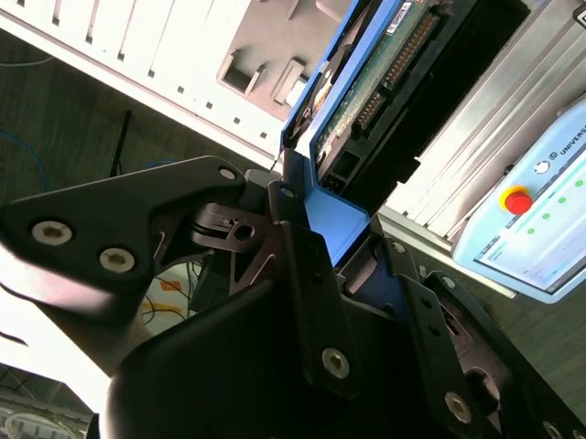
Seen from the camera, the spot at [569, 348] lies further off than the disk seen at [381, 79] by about 1694mm.
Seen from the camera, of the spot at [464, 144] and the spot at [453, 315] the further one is the spot at [464, 144].
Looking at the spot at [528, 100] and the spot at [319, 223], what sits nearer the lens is the spot at [319, 223].
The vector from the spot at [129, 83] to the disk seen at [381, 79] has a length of 431mm.
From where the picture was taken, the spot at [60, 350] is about 69mm away.
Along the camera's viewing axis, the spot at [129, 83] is 458mm out.
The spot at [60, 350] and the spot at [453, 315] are 105mm apart.
